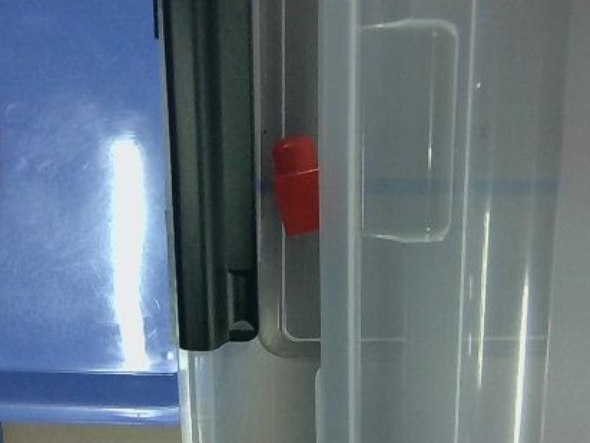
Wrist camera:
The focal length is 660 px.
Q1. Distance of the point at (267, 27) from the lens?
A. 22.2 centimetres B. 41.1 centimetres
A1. B

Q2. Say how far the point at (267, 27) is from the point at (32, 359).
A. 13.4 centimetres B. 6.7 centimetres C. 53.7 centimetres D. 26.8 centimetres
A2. D

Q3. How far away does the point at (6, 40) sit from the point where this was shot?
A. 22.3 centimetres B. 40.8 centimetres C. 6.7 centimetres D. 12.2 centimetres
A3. B

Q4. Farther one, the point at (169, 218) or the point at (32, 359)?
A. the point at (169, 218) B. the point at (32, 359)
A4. B

